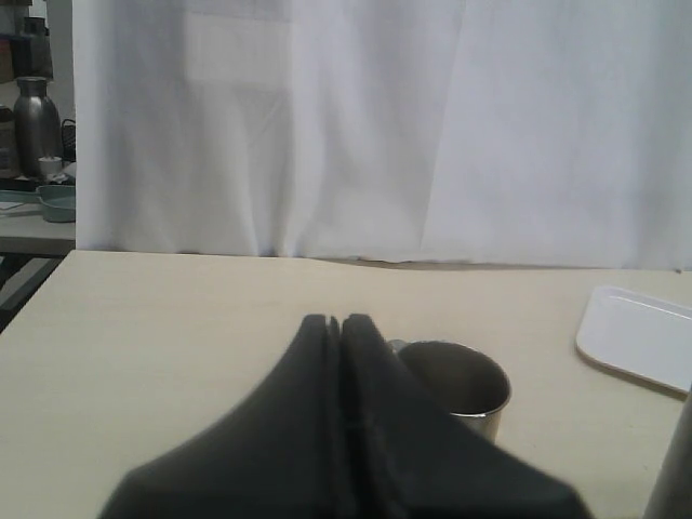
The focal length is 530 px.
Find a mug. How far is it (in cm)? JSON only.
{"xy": [462, 378], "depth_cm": 40.9}
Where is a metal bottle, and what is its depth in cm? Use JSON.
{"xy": [37, 119], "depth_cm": 99.6}
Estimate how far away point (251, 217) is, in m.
0.706
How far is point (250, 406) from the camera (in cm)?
7.6
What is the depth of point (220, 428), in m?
0.069
